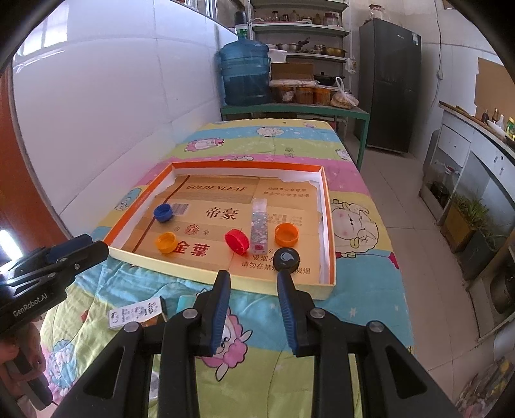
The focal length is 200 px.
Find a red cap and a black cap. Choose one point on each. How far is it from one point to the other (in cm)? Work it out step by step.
Red cap: at (237, 240), depth ≈ 22.1 cm
Black cap: at (286, 258), depth ≈ 21.3 cm
Difference in the image plane ≈ 5.9 cm
Depth difference = 22.1 − 21.3 = 0.8 cm
Straight-line distance = √(difference in the image plane² + depth difference²) = √(5.9² + 0.8²) = 6.0 cm
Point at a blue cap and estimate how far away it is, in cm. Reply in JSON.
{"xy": [163, 212], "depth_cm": 29.0}
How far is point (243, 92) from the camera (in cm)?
89.9
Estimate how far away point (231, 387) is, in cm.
12.9
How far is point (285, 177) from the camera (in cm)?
34.7
